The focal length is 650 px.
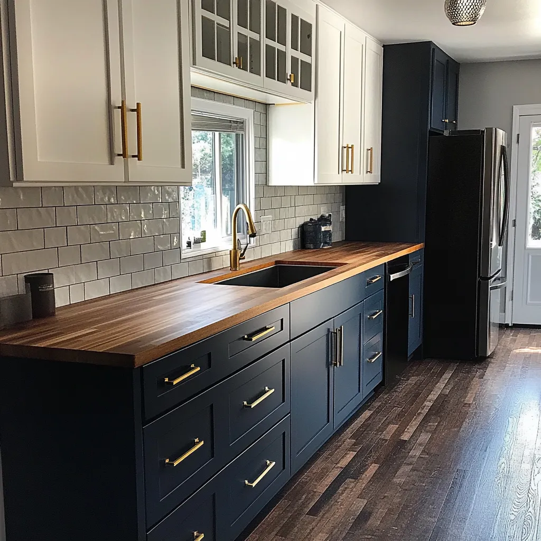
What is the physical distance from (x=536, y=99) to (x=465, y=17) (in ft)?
10.8

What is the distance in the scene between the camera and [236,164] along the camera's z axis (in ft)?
12.4

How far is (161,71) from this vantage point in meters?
2.36

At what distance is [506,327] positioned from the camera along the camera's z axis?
604cm

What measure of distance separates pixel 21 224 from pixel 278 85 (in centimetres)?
162

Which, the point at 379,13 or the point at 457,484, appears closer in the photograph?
the point at 457,484

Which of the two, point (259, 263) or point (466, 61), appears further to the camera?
point (466, 61)

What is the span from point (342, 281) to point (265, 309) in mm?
976

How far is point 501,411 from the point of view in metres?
3.81

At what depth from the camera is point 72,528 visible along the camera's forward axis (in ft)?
6.07

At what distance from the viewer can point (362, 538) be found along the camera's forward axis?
2.45m

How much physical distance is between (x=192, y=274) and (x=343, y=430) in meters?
1.19

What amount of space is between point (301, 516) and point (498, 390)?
6.93 feet

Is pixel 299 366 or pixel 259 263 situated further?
pixel 259 263

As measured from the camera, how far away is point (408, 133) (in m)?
4.99

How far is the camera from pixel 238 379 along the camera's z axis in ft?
7.43

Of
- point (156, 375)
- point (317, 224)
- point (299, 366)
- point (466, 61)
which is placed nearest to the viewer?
point (156, 375)

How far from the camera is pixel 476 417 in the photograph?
3.74m

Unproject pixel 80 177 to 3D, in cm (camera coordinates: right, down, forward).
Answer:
(-59, -29, 201)

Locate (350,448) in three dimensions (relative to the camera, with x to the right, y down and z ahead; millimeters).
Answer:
(404, 903, 3285)

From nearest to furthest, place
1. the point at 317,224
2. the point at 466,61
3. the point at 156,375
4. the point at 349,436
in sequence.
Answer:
1. the point at 156,375
2. the point at 349,436
3. the point at 317,224
4. the point at 466,61

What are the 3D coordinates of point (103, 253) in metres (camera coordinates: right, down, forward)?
(-0.68, -0.07, 2.65)

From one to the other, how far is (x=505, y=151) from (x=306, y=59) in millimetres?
2138
